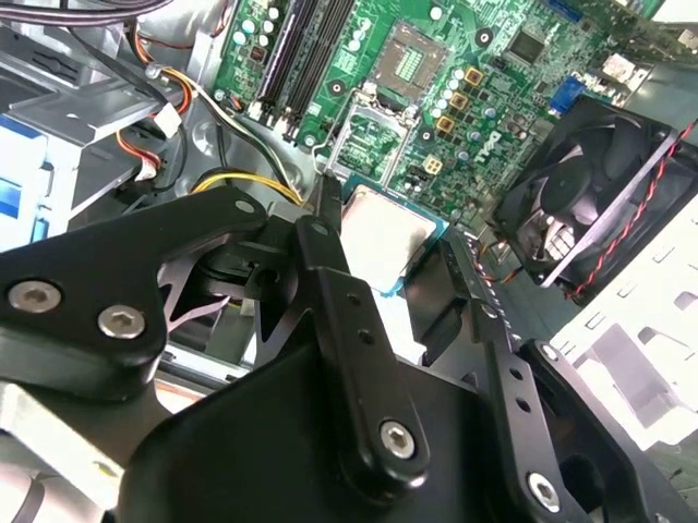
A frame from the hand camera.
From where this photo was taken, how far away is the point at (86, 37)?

247 millimeters

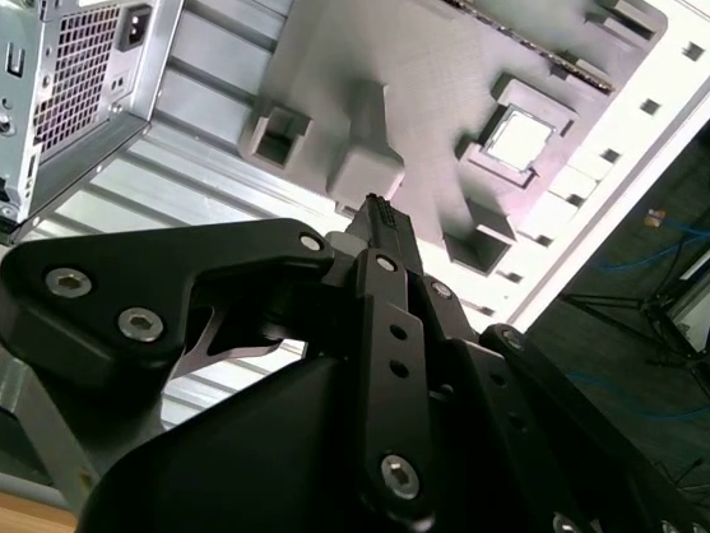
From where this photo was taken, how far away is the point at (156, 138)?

368 millimeters

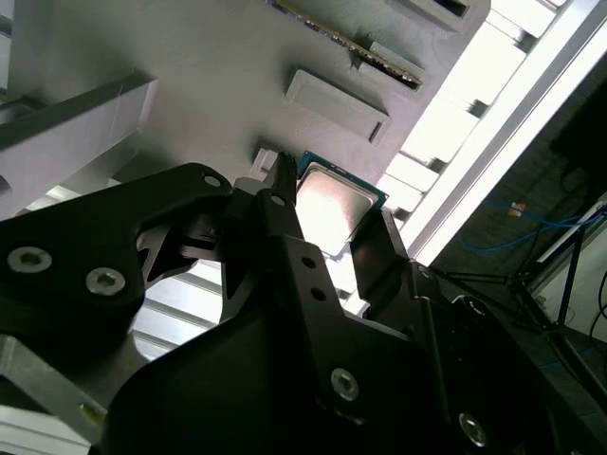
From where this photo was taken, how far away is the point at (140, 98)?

203 millimeters

